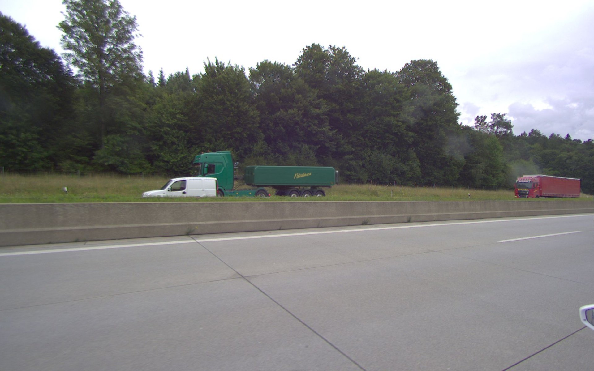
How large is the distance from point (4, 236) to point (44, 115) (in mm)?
40342

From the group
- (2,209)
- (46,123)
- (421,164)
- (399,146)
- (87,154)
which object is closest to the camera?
(2,209)

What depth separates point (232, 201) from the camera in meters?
10.3

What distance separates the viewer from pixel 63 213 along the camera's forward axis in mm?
7940

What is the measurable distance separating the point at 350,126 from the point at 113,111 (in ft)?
139

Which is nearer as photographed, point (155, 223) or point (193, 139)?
point (155, 223)

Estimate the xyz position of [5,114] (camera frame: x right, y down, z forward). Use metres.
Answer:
(-33.03, -7.92, 34.27)

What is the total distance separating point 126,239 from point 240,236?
9.49 feet

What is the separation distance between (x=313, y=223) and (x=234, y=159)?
13.0 metres

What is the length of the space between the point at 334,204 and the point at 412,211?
15.7ft

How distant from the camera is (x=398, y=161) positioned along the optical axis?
58.0 metres

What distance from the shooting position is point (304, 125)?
164 feet

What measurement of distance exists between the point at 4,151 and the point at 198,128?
2192cm

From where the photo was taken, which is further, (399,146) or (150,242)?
(399,146)

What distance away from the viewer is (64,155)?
37921 mm

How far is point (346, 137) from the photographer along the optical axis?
191 feet

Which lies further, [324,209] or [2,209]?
[324,209]

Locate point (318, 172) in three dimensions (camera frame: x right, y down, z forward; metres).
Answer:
(1.71, -1.27, 27.13)

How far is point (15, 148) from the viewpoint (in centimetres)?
3415

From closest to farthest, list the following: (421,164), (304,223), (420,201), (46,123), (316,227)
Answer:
(316,227) < (304,223) < (420,201) < (46,123) < (421,164)

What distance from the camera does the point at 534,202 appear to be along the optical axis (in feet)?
69.8

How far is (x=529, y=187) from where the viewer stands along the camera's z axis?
4649cm

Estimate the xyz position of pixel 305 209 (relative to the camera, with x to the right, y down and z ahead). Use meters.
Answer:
(0.23, 0.79, 11.70)
